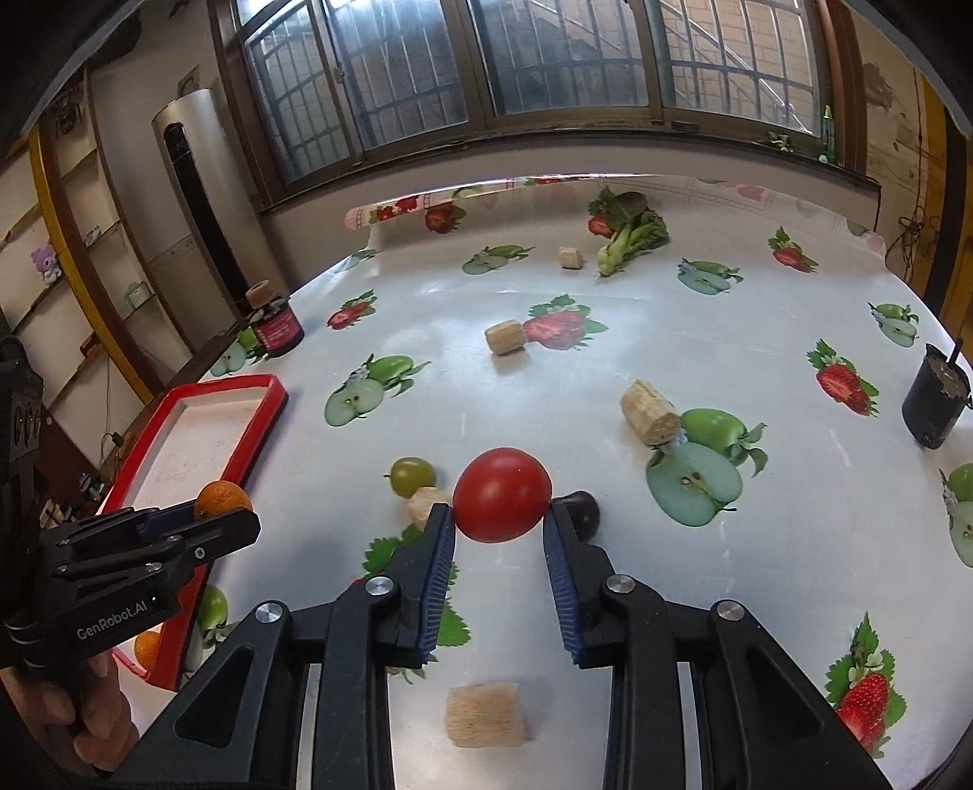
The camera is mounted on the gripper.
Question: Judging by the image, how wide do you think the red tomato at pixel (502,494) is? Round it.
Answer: 3 cm

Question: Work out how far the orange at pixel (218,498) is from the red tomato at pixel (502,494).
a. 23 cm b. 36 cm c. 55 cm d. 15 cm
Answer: d

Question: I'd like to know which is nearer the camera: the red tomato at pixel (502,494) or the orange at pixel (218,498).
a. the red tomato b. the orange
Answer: a

